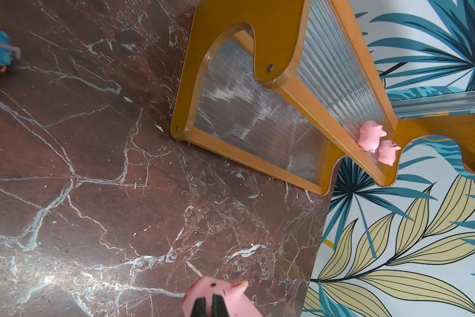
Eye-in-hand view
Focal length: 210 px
How much is the width of the piglet at <372, 132>?
A grasp on the piglet at <372, 132> requires a jaw opening of about 1.4 inches.
